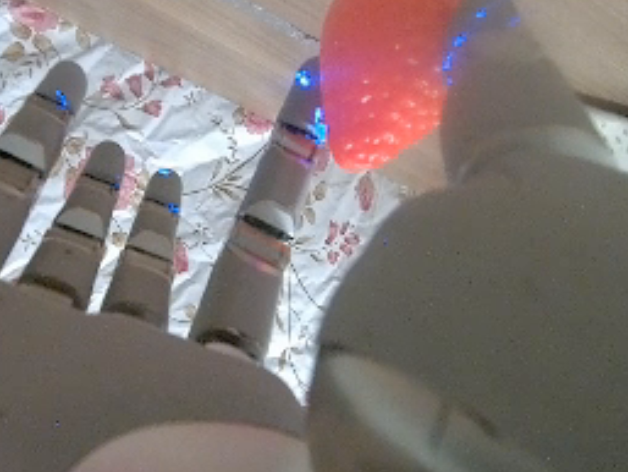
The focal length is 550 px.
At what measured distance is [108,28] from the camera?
507 mm

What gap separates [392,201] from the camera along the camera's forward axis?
779 mm

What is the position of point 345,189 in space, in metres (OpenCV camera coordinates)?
(0.034, -0.058, 0.739)

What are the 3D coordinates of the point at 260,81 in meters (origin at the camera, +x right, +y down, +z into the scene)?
(-0.055, -0.140, 0.529)

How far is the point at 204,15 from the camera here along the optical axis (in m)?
0.409

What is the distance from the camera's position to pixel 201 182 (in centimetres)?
63.8

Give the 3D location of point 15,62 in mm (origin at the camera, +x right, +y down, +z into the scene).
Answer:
(-314, -169, 514)

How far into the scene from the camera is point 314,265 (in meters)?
0.717

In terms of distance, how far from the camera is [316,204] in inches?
28.17

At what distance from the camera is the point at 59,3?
1.564ft

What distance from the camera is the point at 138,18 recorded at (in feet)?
1.499

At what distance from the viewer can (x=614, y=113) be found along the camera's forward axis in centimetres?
37.3
